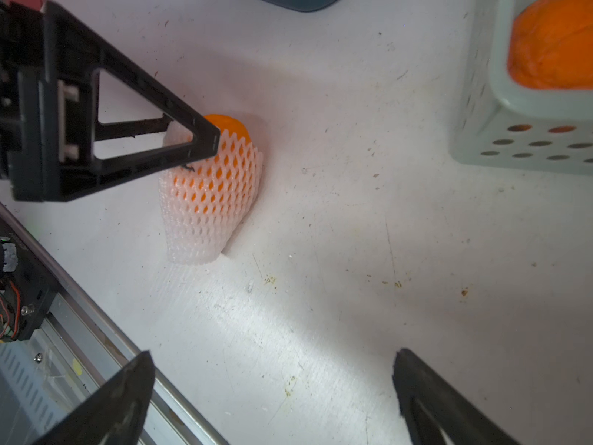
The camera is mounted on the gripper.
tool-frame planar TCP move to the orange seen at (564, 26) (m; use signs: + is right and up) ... [0.13, 0.11]
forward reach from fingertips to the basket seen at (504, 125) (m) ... 0.06
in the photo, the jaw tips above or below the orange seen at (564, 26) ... below
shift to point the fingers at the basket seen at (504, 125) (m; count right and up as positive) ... [0.10, 0.07]
